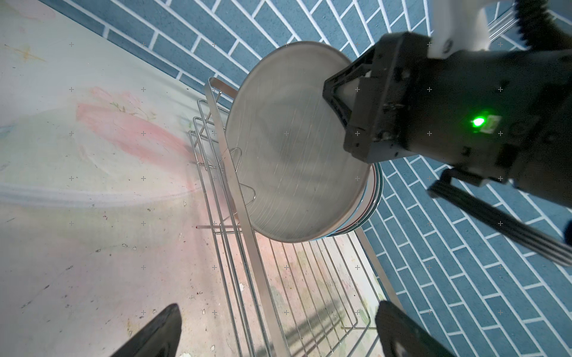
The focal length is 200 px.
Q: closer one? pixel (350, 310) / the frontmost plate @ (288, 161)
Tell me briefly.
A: The frontmost plate @ (288, 161).
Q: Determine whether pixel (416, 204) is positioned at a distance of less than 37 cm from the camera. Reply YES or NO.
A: NO.
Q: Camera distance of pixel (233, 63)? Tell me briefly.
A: The depth is 45.0 cm.
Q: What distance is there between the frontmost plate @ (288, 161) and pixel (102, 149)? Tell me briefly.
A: approx 22.5 cm
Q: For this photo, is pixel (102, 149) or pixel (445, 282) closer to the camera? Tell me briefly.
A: The closer one is pixel (102, 149).
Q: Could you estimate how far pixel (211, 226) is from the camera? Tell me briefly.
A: About 29.7 cm.
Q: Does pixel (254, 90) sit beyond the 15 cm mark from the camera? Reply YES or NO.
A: YES.
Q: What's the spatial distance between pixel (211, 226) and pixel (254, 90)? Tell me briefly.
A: Close to 18.4 cm.
